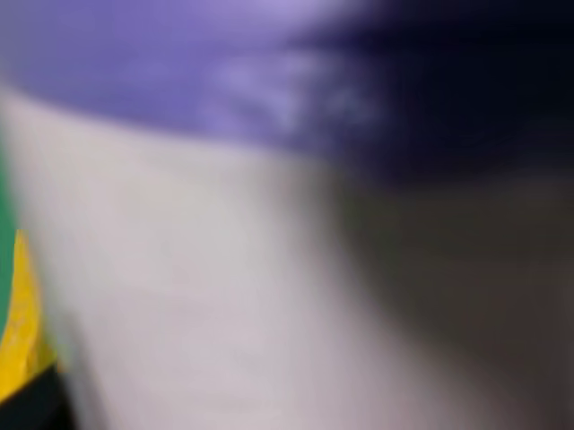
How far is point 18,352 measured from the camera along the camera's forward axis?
1.199 ft

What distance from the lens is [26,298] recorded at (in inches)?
15.26

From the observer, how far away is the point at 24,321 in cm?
37.7

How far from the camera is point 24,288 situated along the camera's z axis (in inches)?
15.47
